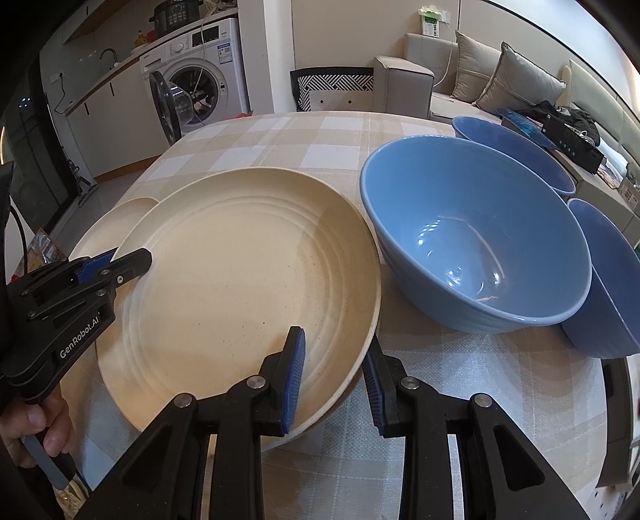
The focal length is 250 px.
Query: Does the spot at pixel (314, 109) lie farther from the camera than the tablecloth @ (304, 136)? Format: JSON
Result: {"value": true}
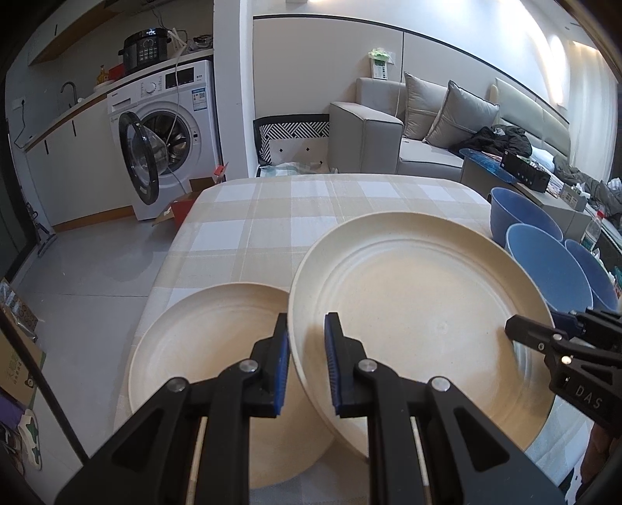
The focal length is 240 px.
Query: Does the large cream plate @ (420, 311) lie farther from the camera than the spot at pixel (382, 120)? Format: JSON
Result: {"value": false}
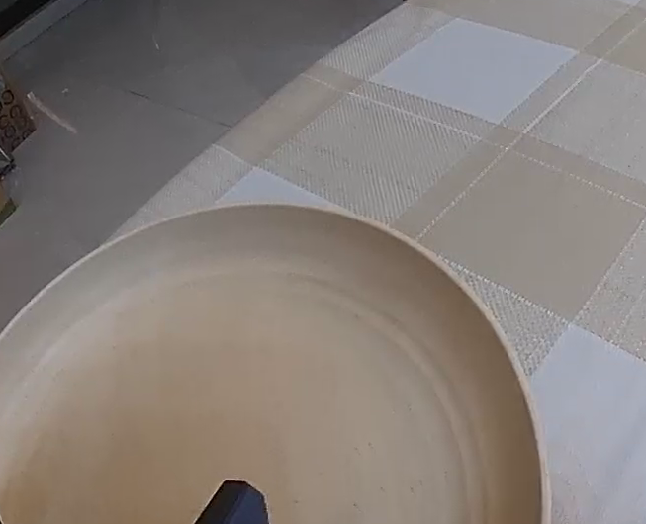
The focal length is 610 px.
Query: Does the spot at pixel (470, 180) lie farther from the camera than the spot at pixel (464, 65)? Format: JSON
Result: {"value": false}
